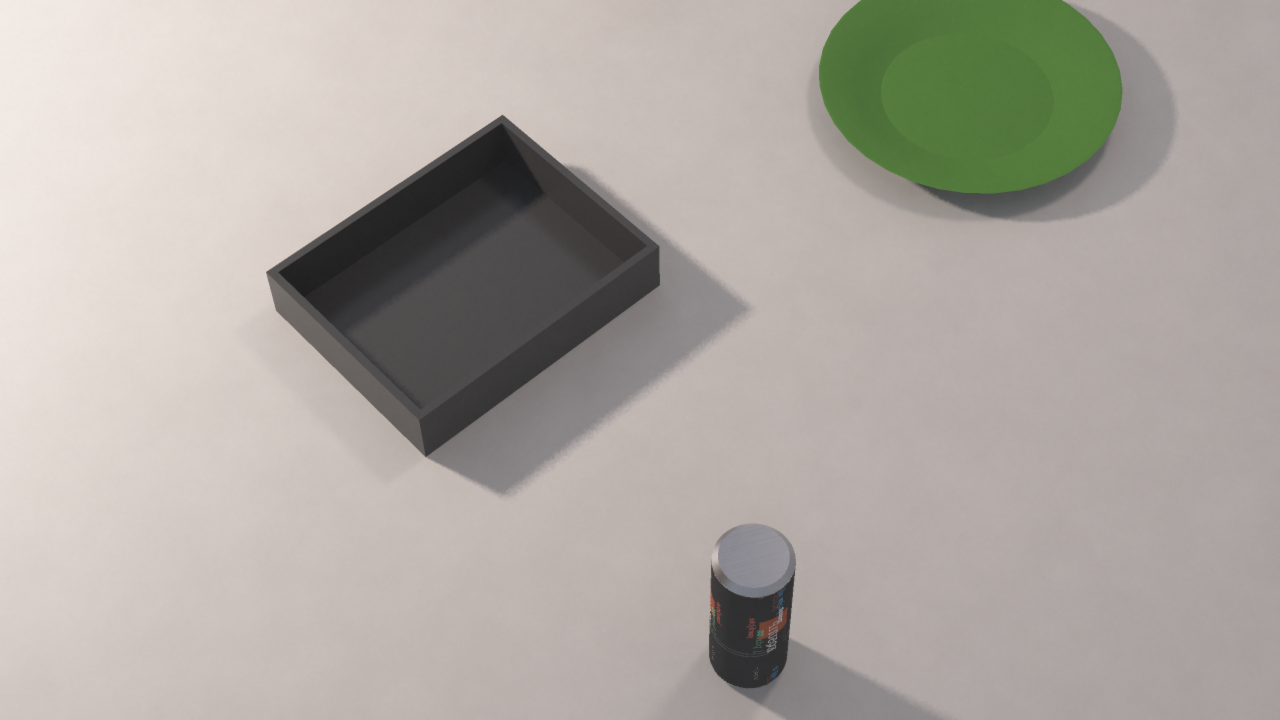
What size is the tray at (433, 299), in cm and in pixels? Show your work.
True span: about 23.9 cm
Edge pixels: (337, 370), (587, 186)
Span in pixels = sqrt((587 - 337)^2 + (370 - 186)^2) = 310 px
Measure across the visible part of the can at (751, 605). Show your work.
True span: about 5.1 cm
Edge pixels: (710, 604), (791, 607)
Span in pixels = sqrt((791 - 710)^2 + (607 - 604)^2) = 81 px
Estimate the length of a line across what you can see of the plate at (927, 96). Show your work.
True span: about 24.1 cm
Edge pixels: (822, 96), (1121, 96)
Span in pixels = 1121 - 822 = 299 px
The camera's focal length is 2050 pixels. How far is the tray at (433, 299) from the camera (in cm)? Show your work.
Depth = focal length * true span / span in pixels = 2050 * 23.9 / 310 = 158.0 cm
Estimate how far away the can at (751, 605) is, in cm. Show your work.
Depth = focal length * true span / span in pixels = 2050 * 5.1 / 81 = 129.1 cm
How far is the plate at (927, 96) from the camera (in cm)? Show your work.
Depth = focal length * true span / span in pixels = 2050 * 24.1 / 299 = 165.2 cm
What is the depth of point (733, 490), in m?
1.472
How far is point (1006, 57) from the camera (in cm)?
171.1
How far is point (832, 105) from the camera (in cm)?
165.7
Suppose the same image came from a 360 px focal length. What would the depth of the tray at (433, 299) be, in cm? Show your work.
Depth = focal length * true span / span in pixels = 360 * 23.9 / 310 = 27.8 cm
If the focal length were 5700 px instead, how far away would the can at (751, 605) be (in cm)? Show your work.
Depth = focal length * true span / span in pixels = 5700 * 5.1 / 81 = 358.9 cm
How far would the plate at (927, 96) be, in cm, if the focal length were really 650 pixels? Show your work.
Depth = focal length * true span / span in pixels = 650 * 24.1 / 299 = 52.4 cm
